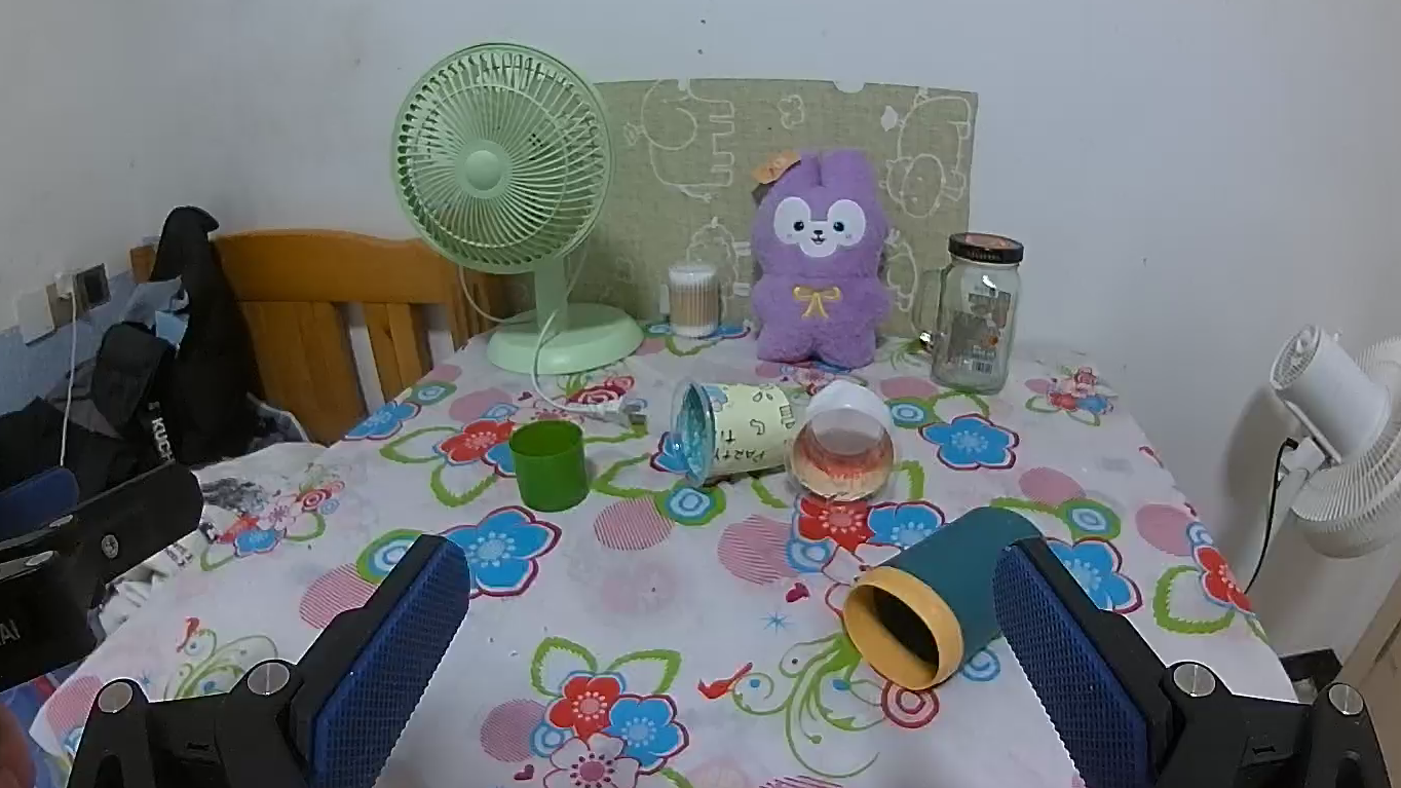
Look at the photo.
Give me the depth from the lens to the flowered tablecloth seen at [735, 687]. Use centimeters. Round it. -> The flowered tablecloth seen at [735, 687] sits about 28 cm away.
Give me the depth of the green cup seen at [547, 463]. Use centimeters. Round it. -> The green cup seen at [547, 463] sits about 40 cm away.
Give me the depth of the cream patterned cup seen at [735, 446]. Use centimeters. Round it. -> The cream patterned cup seen at [735, 446] sits about 42 cm away.
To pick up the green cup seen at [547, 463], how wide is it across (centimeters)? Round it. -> 5 cm
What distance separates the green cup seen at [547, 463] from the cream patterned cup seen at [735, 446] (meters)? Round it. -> I'd say 0.13 m.
